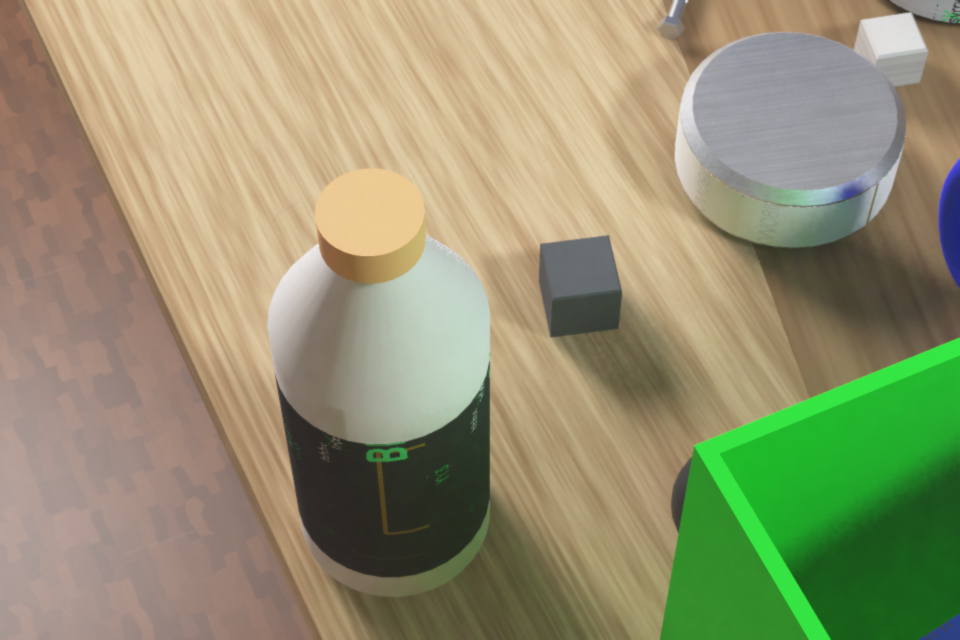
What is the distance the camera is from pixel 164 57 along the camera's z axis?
2.580ft

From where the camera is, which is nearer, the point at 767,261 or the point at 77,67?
the point at 767,261

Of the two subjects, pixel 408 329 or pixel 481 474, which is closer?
pixel 408 329

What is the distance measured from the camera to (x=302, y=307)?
55.0cm

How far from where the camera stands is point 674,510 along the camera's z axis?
642mm

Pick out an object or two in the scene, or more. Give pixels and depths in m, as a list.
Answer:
- bottle (384, 391): 0.548 m
- block (893, 47): 0.759 m

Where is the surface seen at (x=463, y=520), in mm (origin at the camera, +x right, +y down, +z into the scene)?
(-5, 66, 628)

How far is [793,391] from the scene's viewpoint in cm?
69.7

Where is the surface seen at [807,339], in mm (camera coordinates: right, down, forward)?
(121, 7, 709)

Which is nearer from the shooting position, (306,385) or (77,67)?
(306,385)

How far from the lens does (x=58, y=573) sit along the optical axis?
5.239 ft

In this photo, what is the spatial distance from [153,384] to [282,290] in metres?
1.16

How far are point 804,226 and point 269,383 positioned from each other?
20.6 cm

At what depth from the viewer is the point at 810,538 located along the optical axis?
495 millimetres

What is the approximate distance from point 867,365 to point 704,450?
0.943 feet

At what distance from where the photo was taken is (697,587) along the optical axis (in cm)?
46.7

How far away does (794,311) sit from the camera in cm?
71.5

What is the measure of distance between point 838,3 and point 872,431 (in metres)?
0.38
